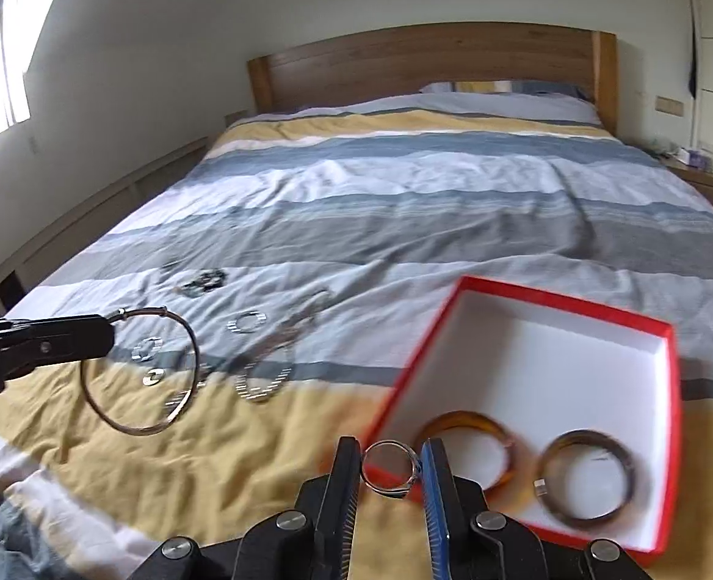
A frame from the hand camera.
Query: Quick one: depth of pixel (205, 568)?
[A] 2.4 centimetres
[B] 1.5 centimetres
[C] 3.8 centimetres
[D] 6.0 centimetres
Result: [D] 6.0 centimetres
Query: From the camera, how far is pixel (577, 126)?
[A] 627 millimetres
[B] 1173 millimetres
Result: [B] 1173 millimetres
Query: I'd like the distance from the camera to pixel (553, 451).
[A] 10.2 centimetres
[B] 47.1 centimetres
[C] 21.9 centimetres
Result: [C] 21.9 centimetres
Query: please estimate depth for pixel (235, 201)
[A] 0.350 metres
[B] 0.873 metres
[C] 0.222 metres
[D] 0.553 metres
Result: [B] 0.873 metres
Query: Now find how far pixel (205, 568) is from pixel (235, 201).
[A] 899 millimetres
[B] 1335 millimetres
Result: [A] 899 millimetres
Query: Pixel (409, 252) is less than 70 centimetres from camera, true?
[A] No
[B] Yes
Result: [B] Yes
